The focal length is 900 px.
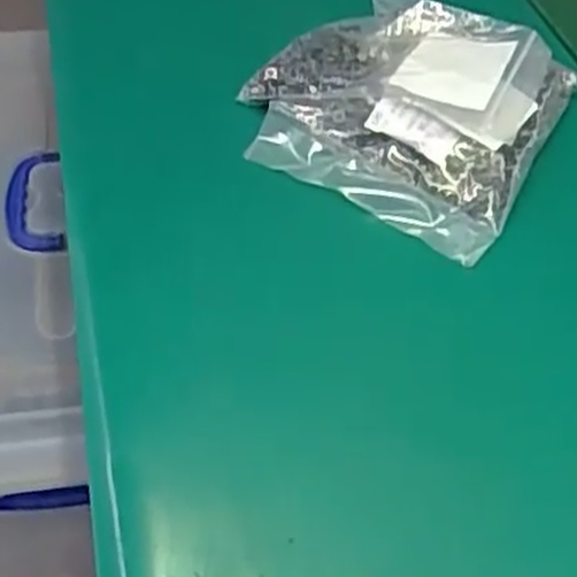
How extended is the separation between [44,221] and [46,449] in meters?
0.272

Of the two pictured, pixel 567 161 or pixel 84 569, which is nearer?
pixel 567 161

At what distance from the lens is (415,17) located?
483 mm

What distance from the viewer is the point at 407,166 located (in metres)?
0.439

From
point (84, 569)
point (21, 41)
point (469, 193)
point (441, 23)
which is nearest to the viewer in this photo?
point (469, 193)

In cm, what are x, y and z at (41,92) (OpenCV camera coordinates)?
(-28.8, -22.9, 103.8)

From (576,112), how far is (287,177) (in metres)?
0.171

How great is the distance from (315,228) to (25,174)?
61.0 cm

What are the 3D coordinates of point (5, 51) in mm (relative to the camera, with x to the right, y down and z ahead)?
(-337, -282, 1053)

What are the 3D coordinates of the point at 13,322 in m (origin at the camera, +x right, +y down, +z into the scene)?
(-0.259, 0.032, 0.847)

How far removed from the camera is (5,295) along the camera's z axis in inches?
34.39

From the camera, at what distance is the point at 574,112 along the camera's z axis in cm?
49.3

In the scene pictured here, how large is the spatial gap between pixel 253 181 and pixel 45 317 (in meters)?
0.435

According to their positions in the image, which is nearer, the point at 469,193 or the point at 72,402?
the point at 469,193

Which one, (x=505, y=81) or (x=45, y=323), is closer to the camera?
(x=505, y=81)

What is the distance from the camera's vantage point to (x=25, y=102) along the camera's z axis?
1.040m

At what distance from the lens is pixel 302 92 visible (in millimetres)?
460

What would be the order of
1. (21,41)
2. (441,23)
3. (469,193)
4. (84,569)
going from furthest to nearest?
1. (21,41)
2. (84,569)
3. (441,23)
4. (469,193)

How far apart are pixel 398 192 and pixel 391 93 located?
0.169 ft

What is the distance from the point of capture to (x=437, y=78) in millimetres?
442

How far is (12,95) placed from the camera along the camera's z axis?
1.050 metres

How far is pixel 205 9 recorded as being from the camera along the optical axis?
1126 millimetres

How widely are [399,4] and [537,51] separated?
0.082 m
